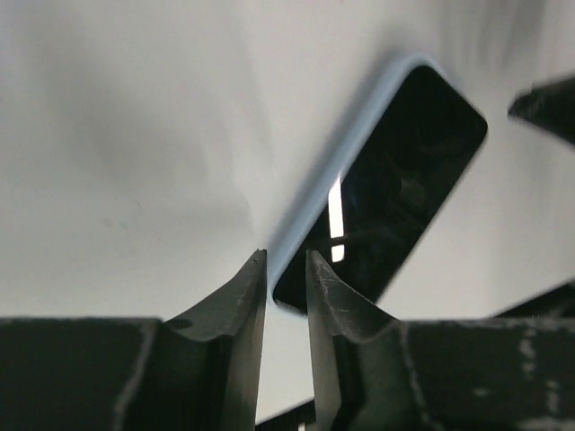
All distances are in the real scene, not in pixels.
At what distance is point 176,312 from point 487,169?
215 mm

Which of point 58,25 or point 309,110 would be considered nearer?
point 58,25

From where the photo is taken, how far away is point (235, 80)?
0.154m

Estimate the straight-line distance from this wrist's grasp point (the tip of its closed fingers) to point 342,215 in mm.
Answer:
53

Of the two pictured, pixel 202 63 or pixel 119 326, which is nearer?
pixel 119 326

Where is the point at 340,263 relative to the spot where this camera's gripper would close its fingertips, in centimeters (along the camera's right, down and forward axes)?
(3.2, 1.0, 4.8)

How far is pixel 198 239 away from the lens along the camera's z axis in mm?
170

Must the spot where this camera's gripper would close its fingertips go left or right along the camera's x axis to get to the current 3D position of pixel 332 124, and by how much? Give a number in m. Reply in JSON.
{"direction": "right", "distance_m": 0.025}

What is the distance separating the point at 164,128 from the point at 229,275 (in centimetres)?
7.9

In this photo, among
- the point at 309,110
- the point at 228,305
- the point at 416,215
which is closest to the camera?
the point at 228,305

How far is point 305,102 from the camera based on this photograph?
17.0 centimetres

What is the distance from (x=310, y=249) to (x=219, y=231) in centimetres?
4.9

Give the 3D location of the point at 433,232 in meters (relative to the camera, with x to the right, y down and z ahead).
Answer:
(0.097, 0.012, 0.232)

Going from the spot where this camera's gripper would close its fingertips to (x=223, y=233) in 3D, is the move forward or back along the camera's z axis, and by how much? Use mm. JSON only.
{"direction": "forward", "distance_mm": 25}

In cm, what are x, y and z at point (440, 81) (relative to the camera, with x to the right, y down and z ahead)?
(8.1, -7.1, 18.6)

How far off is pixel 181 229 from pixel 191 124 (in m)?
0.049

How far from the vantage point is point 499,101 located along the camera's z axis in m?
0.219

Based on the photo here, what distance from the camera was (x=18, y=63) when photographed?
0.124 metres

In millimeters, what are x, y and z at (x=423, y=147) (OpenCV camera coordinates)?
(75, -37, 194)

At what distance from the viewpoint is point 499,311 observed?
0.292m

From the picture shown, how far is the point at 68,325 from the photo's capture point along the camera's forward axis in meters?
0.034

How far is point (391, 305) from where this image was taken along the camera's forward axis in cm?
23.8

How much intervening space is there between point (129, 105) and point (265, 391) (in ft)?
0.587

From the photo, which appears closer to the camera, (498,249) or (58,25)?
(58,25)

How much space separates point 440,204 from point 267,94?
125 millimetres

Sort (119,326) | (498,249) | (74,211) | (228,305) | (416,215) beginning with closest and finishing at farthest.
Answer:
(119,326) → (228,305) → (74,211) → (416,215) → (498,249)

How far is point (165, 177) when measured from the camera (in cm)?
15.5
